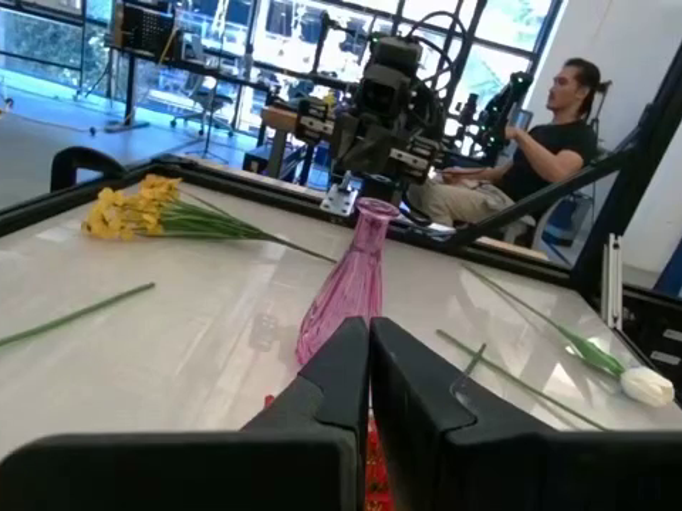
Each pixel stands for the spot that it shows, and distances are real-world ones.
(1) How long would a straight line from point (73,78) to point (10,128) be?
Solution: Approximately 785 millimetres.
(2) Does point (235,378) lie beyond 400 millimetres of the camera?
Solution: No.
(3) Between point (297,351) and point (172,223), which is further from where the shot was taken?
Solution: Point (172,223) is deeper.
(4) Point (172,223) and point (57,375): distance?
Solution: Around 267 millimetres, point to point.
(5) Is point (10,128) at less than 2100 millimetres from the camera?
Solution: No.
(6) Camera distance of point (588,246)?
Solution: Its depth is about 736 millimetres.
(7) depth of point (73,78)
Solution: Maybe 3904 millimetres.
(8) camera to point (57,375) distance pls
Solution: Roughly 299 millimetres from the viewpoint.
